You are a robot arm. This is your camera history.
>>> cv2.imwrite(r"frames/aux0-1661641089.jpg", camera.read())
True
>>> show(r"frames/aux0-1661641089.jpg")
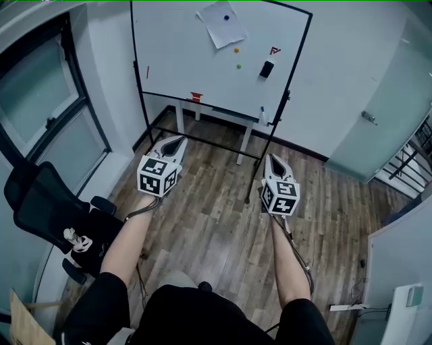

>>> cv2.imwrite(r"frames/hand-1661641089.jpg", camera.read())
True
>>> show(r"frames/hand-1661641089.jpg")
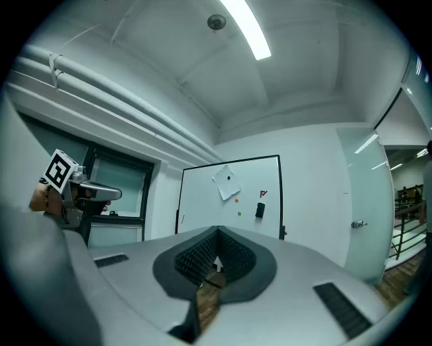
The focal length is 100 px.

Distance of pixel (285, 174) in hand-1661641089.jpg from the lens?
~1335 mm
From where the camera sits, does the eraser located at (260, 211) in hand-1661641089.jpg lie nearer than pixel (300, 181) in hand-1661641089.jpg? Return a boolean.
True
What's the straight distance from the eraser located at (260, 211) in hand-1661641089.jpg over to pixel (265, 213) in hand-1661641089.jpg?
~49 mm
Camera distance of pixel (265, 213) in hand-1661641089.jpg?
~736 mm
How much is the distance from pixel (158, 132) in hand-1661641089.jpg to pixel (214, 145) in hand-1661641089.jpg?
~1481 mm
